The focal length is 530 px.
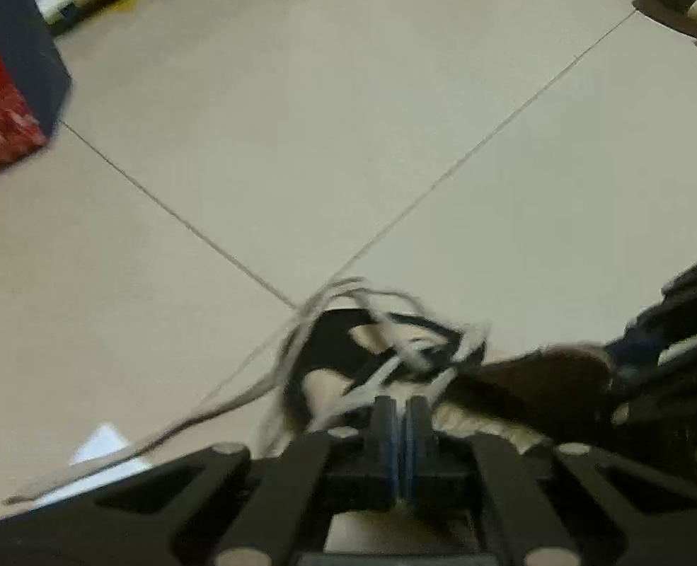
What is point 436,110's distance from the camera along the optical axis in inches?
18.00

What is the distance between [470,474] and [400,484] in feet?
0.057

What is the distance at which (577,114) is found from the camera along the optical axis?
1.409 ft

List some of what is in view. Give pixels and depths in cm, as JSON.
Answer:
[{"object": "shoe", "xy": [373, 350], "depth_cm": 24.8}]

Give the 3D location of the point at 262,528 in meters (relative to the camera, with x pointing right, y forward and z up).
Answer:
(-0.013, 0.070, -0.035)

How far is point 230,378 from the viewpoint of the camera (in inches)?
12.52

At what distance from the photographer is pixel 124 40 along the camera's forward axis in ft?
2.345

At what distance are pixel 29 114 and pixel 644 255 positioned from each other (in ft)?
2.114

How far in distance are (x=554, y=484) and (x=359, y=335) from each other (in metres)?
0.174

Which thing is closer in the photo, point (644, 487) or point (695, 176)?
point (644, 487)

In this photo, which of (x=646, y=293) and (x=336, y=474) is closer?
(x=336, y=474)

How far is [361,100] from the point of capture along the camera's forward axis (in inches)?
18.98

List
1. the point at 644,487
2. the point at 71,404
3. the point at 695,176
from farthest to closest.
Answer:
the point at 695,176
the point at 71,404
the point at 644,487

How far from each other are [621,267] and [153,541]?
13.23 inches

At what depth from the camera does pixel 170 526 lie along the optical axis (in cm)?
6.8

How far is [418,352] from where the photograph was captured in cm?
23.5

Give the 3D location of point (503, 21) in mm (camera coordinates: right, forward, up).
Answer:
(180, 561, 316)

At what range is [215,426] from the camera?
299 mm
